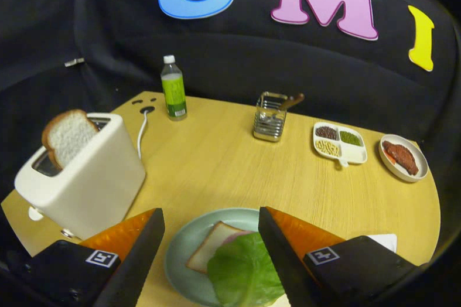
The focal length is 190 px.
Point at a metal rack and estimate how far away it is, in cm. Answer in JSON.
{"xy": [271, 117], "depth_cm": 45.7}
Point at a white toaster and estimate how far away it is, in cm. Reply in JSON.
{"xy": [86, 181], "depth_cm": 21.0}
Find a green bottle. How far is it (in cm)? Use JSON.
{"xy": [173, 88], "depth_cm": 52.4}
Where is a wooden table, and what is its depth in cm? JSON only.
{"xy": [215, 163], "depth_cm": 43.0}
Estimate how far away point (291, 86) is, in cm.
60.5
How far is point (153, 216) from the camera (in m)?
0.13
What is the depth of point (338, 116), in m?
0.60
